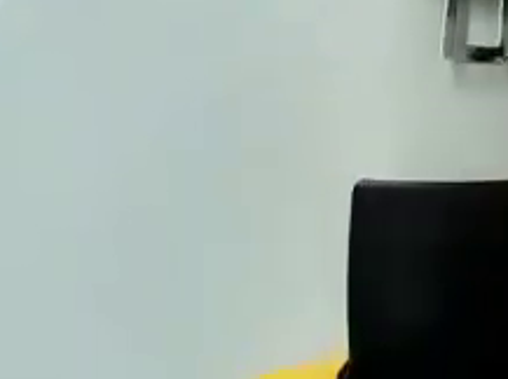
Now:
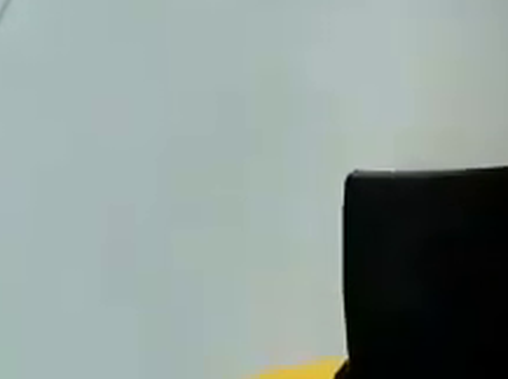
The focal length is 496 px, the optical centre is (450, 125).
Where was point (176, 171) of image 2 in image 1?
[166, 191]
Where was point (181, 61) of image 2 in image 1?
[169, 76]
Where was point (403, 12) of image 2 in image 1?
[399, 25]
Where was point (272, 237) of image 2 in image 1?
[268, 259]
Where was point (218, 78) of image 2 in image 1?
[208, 93]
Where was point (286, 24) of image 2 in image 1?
[278, 37]
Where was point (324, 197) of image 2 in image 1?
[321, 217]
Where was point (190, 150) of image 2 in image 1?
[180, 169]
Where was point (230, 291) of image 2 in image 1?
[225, 314]
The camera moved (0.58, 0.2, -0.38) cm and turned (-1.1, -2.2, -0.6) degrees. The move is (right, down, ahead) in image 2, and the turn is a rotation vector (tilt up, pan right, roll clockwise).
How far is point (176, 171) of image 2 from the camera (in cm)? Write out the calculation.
Match in image 1: (166, 191)
Lens distortion: too large to triangulate
Depth ≈ 15.5 cm
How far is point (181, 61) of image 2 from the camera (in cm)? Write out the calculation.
Match in image 1: (169, 76)
Lens distortion: too large to triangulate
Depth ≈ 17.3 cm
